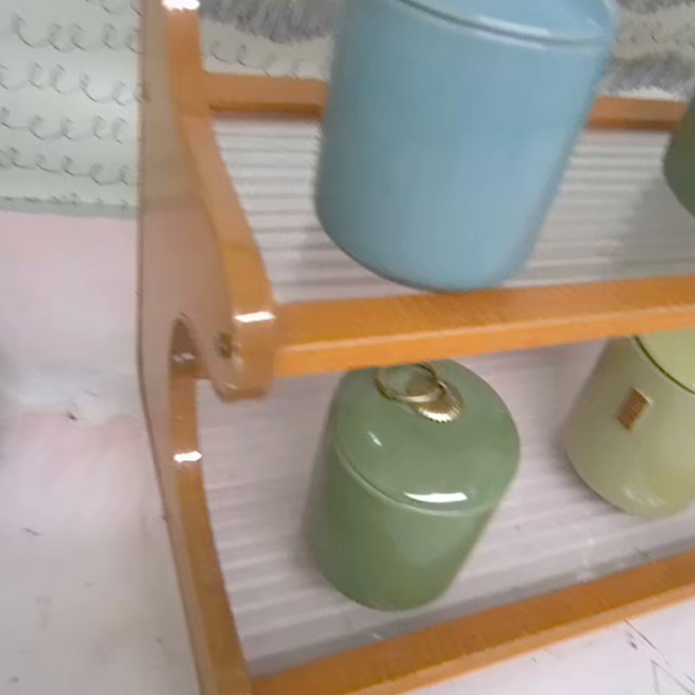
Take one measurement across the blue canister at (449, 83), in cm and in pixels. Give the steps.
True span ≈ 6.8 cm
Opposite edges: (333, 64), (589, 107)
Apparent span = sqrt((589 - 333)^2 + (107 - 64)^2) = 260 px
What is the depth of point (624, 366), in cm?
33.3
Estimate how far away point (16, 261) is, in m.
0.408
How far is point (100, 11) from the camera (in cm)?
40.4
